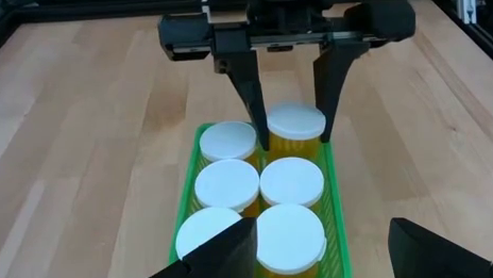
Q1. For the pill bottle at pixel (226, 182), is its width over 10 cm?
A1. no

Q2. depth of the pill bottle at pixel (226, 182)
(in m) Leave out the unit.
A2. 0.243

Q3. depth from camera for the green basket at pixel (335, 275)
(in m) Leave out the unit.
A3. 0.213

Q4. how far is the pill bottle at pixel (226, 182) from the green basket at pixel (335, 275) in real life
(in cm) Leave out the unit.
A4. 9.6

